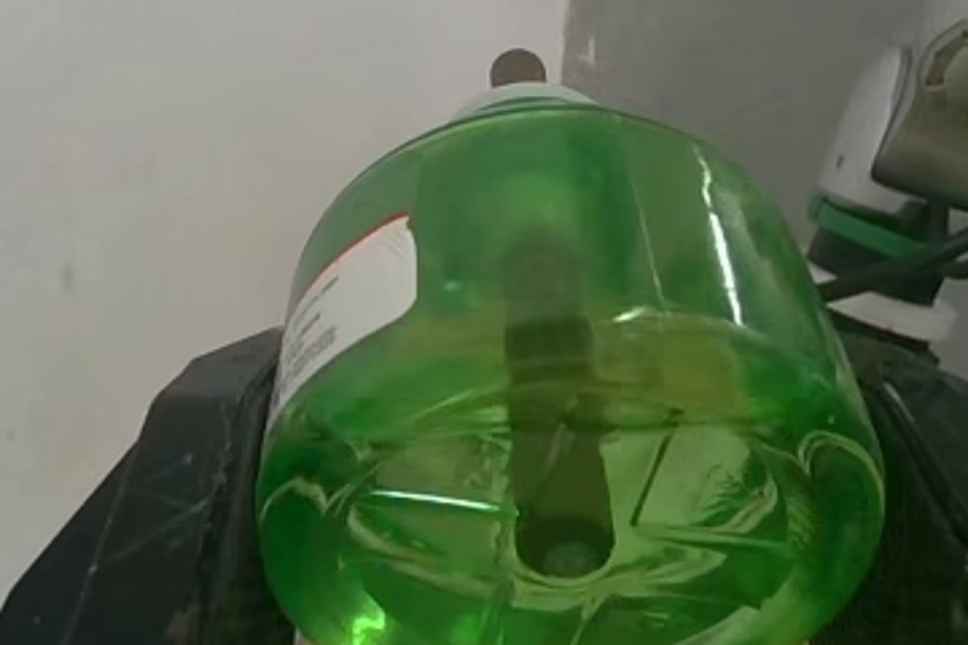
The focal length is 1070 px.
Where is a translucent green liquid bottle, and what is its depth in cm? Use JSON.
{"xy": [571, 471], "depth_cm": 6.8}
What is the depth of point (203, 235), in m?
0.33
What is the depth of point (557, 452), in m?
0.07
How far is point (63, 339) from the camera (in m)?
0.28
